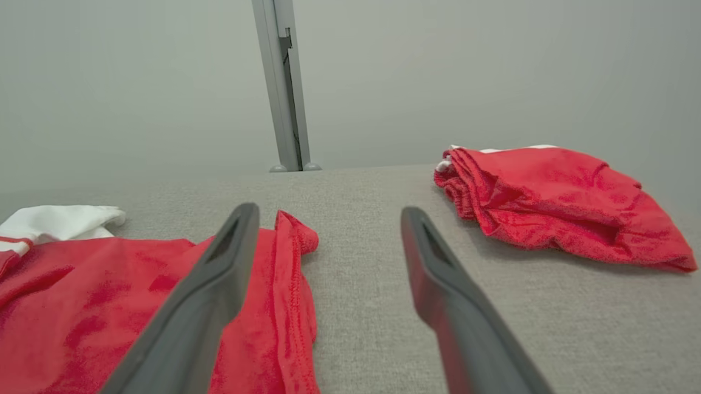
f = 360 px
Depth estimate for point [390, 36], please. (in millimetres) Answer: That's 610 mm.
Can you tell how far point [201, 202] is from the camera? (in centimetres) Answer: Looks like 37.5 cm.
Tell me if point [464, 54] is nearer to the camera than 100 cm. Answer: yes
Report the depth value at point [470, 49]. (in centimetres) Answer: Roughly 61.6 cm.
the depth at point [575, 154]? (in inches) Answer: Depth: 13.3 in.
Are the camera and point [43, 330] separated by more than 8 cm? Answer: yes
